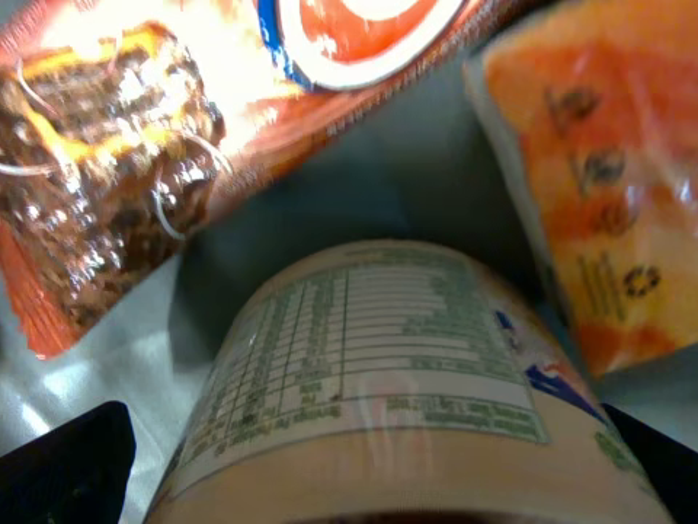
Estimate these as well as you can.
Of the two, the spot at (x=63, y=306) and the container at (x=378, y=380), which one is farther back?
Answer: the spot at (x=63, y=306)
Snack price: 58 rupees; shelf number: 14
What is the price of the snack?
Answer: 58 rupees
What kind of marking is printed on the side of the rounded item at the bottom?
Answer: a table with small text
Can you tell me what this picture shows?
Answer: A close-up of a rounded, labelled container between the gripper's dark fingers, with two shiny packets lying on a grey surface behind it.
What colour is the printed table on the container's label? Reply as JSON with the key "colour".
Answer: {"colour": "green"}
